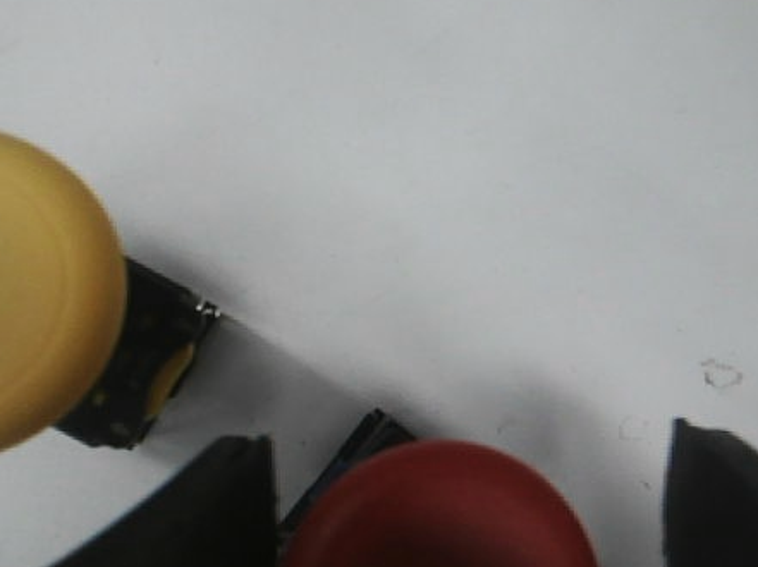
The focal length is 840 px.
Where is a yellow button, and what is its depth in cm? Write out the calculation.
Position in the image: (23, 279)
Endpoints: (22, 141), (22, 438)
Apparent size = 438 - 141 = 297 px
True size ≈ 3.4 cm
Distance from the camera = focal length * true size / apparent size = 840 * 3.4 / 297 = 9.6 cm
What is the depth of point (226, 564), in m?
0.097
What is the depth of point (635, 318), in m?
0.185
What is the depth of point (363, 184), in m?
0.180
